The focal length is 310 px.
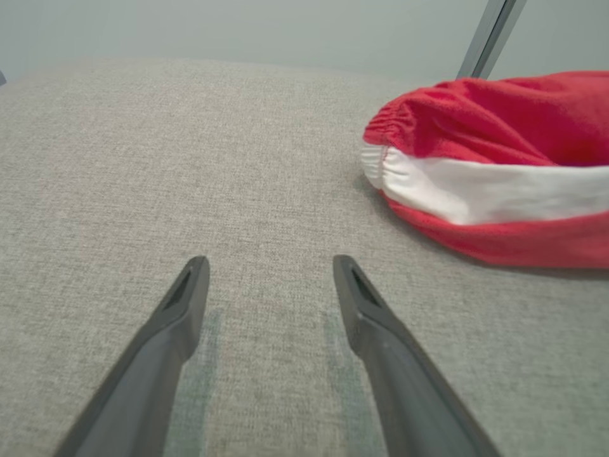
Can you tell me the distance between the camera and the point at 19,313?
11.1cm

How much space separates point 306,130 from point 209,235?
0.368 feet

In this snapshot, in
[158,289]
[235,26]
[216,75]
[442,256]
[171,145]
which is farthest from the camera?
[235,26]

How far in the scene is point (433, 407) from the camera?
0.058m

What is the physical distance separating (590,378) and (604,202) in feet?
0.218

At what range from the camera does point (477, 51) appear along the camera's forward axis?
56.4 centimetres

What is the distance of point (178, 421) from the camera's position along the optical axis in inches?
3.84

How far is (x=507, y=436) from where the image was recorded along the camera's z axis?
0.355 feet

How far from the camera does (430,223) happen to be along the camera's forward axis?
144mm

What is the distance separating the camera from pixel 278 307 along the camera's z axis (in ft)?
0.412

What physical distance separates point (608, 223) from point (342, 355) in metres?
0.113

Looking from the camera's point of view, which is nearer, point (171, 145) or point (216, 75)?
point (171, 145)

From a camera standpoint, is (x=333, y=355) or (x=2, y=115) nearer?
(x=333, y=355)

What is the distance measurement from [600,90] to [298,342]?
6.31 inches

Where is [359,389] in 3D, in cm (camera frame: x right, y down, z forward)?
(1.9, 5.6, 11.1)

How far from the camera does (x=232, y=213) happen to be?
6.11 inches

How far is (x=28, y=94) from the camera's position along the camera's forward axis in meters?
0.241

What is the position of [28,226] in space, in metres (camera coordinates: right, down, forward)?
(-0.135, -0.001, 0.138)

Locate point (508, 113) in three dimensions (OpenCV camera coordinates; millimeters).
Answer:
(86, -49, 137)

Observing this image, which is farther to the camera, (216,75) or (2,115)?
(216,75)

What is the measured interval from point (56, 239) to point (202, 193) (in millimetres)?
71

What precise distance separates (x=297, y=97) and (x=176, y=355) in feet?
0.765

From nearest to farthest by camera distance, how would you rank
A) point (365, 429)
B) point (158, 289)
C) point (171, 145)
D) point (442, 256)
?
point (365, 429) → point (158, 289) → point (442, 256) → point (171, 145)
